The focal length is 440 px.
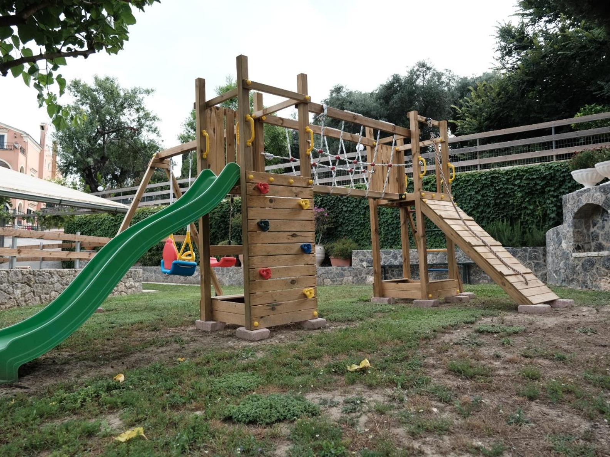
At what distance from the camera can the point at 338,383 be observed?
327cm

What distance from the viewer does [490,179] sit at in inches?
472

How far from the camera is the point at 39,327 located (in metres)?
3.81

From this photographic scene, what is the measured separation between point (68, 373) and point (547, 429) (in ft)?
11.7

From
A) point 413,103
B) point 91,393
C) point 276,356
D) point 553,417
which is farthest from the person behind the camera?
point 413,103

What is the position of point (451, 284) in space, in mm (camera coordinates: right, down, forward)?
(2540, 972, 7731)

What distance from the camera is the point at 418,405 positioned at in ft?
9.18

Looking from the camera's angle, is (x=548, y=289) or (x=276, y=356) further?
(x=548, y=289)

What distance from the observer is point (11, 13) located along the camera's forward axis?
4.13 metres

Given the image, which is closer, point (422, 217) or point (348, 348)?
point (348, 348)

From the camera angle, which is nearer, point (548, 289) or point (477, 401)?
point (477, 401)

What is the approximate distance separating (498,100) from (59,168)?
27.8m

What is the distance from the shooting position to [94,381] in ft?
11.2

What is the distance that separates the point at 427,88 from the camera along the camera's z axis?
25958 millimetres

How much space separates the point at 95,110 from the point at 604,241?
30.2 meters

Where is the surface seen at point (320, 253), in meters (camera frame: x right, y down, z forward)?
(0.45, 0.75, 13.25)

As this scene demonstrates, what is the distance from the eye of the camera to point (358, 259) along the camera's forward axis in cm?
1233

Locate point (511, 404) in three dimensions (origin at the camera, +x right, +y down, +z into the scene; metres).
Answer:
(1.29, 1.10, 2.80)

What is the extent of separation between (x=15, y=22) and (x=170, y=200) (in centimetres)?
1697

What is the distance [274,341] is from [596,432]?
3.01m

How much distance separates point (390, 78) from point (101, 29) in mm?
24393

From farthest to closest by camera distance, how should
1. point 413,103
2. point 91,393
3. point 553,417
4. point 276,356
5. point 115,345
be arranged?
point 413,103 → point 115,345 → point 276,356 → point 91,393 → point 553,417

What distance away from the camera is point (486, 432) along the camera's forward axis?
2408 mm
